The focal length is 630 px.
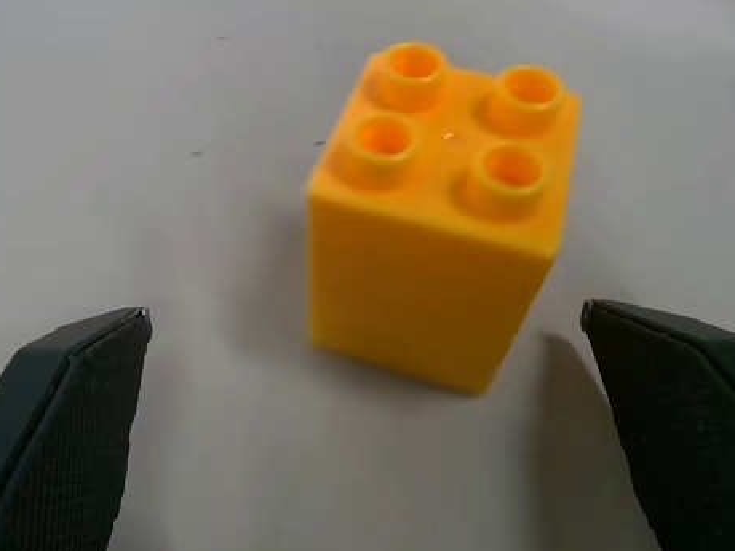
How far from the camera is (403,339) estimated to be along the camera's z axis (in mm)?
102

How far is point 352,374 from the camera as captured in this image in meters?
0.112

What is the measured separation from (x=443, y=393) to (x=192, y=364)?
0.146ft

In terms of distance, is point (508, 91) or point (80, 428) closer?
point (80, 428)

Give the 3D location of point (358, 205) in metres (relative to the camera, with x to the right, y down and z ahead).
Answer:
(-0.001, -0.009, 0.086)

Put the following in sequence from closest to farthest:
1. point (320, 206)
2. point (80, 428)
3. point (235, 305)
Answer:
point (80, 428) → point (320, 206) → point (235, 305)

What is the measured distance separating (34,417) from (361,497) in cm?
5.4

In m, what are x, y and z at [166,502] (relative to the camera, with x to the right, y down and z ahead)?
(-0.031, 0.035, 0.095)

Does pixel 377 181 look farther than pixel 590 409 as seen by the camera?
No

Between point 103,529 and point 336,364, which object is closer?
point 103,529

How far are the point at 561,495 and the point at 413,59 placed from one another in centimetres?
7.3

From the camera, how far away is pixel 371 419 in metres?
0.107

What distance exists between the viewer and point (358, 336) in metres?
0.105

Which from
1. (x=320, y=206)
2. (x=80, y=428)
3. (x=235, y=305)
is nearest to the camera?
(x=80, y=428)

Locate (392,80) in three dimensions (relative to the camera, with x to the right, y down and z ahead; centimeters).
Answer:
(0.4, -2.9, 9.6)

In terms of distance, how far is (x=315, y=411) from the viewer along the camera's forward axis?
10.7 cm

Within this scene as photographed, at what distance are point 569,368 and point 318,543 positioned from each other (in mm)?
54

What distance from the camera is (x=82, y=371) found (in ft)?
0.225

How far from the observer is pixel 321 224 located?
9.1 centimetres

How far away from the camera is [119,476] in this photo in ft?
0.263

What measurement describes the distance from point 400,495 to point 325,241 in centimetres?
4.2

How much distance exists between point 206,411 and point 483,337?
4.7 cm

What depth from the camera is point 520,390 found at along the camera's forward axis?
0.112 metres
